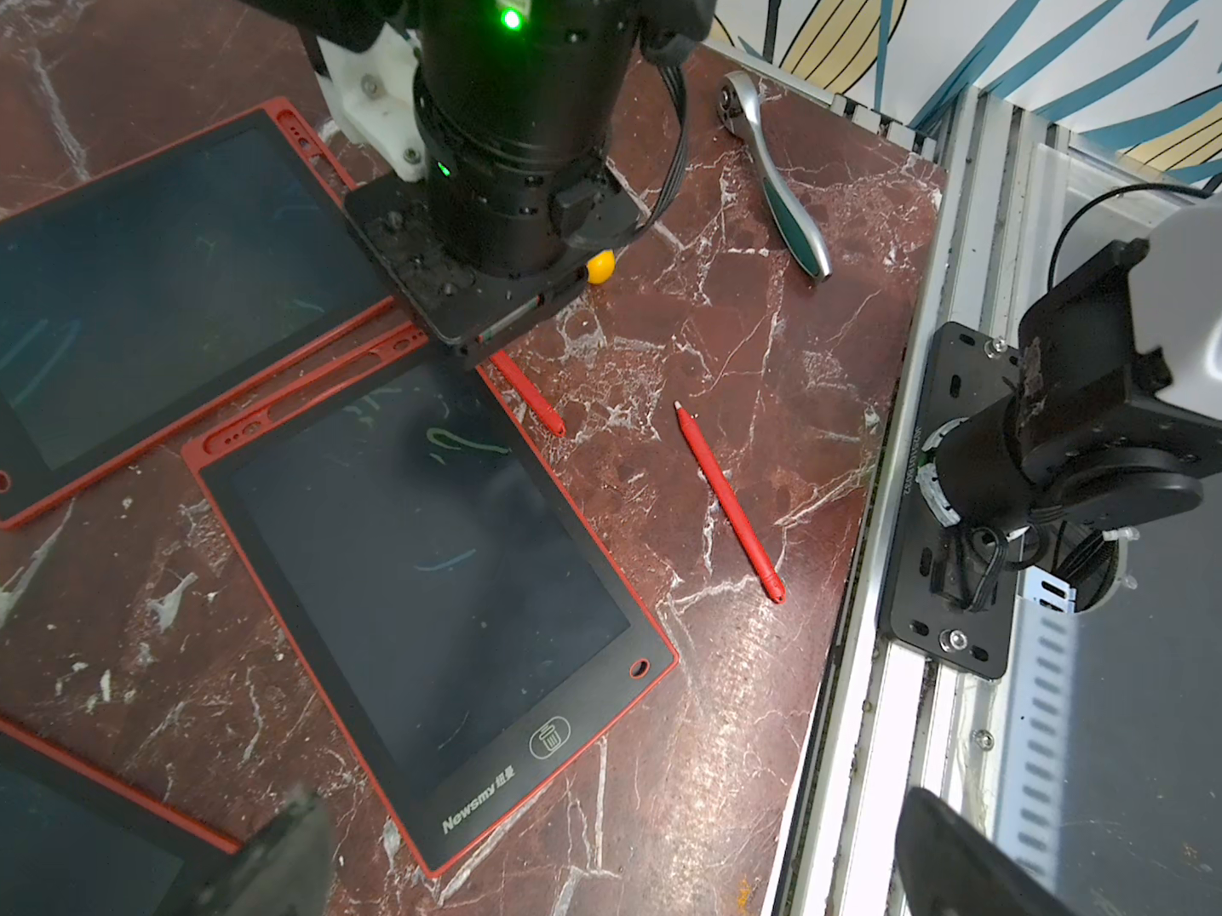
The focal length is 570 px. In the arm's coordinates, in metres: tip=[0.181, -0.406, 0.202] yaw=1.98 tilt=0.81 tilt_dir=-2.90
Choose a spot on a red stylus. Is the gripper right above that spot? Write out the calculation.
Red stylus: at (685, 419)
Going straight down, the gripper lands at: (543, 738)
Gap right in the image ≈ 0.075 m
Gap up in the image ≈ 0.158 m
Image right, in the arm's axes = (cos(yaw), sin(yaw)) = (cos(1.98), sin(1.98)) = (-0.398, 0.917)
Image up, in the arm's axes = (-sin(yaw), cos(yaw)) = (-0.917, -0.398)
Move = gap right · image right + gap up · image up = 0.075 · (-0.398, 0.917) + 0.158 · (-0.917, -0.398) = (-0.175, 0.006) m
Goal = tip + move = (0.181, -0.406) + (-0.175, 0.006) = (0.006, -0.400) m
Length of the move = √((-0.175)² + 0.006²) = 0.175 m
Lined up (within 0.02 m)? 0.175 ≥ 0.02, so no
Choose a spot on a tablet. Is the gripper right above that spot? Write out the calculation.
Tablet: at (83, 323)
Going straight down, the gripper lands at: (543, 738)
Gap right in the image ≈ -0.237 m
Gap up in the image ≈ 0.185 m
Image right, in the arm's axes = (cos(yaw), sin(yaw)) = (cos(1.98), sin(1.98)) = (-0.398, 0.917)
Image up, in the arm's axes = (-sin(yaw), cos(yaw)) = (-0.917, -0.398)
Move = gap right · image right + gap up · image up = -0.237 · (-0.398, 0.917) + 0.185 · (-0.917, -0.398) = (-0.075, -0.291) m
Goal = tip + move = (0.181, -0.406) + (-0.075, -0.291) = (0.106, -0.697) m
Length of the move = √((-0.075)² + (-0.291)²) = 0.301 m
Lined up (within 0.02 m)? 0.301 ≥ 0.02, so no
